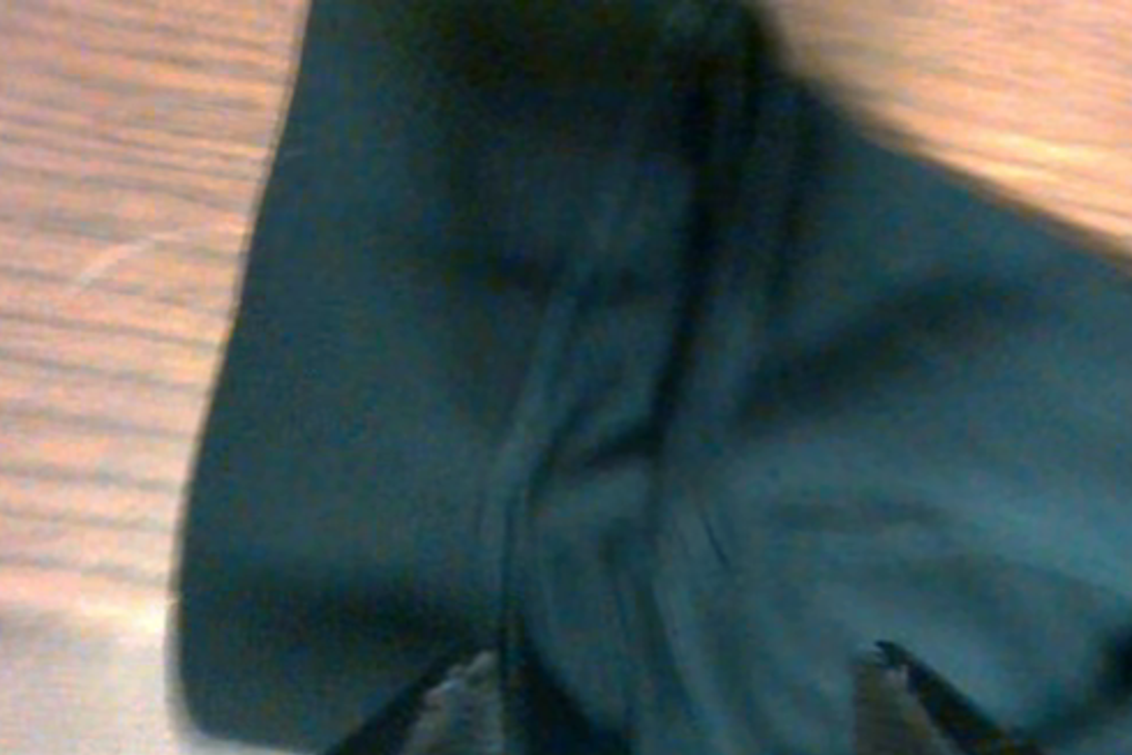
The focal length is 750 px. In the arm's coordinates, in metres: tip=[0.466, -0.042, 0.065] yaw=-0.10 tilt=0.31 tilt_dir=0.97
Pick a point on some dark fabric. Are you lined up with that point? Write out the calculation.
Dark fabric: at (696, 412)
Going straight down, the gripper lands at: (622, 507)
Offset right in the picture ≈ 0.017 m
Offset up in the picture ≈ 0.021 m
Picture right, in the arm's axes = (cos(yaw), sin(yaw)) = (cos(-0.10), sin(-0.10)) = (0.995, -0.100)
Picture up, in the arm's axes = (-sin(yaw), cos(yaw)) = (0.100, 0.995)
Move = offset right × picture right + offset up × picture up = 0.017 × (0.995, -0.100) + 0.021 × (0.100, 0.995) = (0.019, 0.019) m
New position = tip + move = (0.466, -0.042) + (0.019, 0.019) = (0.485, -0.023) m
Distance to move = √(0.019² + 0.019²) = 0.027 m
Lined up (within 0.02 m)? 0.027 ≥ 0.02, so no
